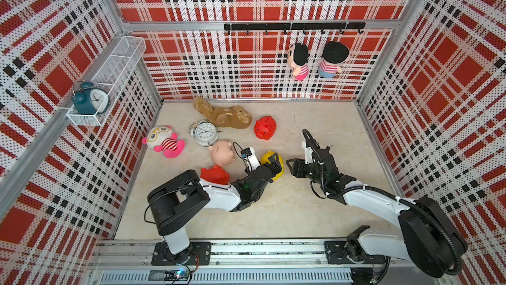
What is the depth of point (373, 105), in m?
1.173
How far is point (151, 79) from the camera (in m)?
1.153
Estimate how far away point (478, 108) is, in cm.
62.8
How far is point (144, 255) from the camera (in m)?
0.757
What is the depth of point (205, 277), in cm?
71.2
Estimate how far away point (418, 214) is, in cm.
47.1
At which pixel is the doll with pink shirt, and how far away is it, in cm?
(297, 53), 94.4 cm
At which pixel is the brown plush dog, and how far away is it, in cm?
(234, 117), 104.0 cm
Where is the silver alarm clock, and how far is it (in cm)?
(204, 133), 104.7 cm
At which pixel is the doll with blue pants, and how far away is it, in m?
(334, 53), 0.941 m
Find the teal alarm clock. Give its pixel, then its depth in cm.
(88, 99), 62.3 cm
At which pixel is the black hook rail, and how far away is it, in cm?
(341, 26), 90.5 cm
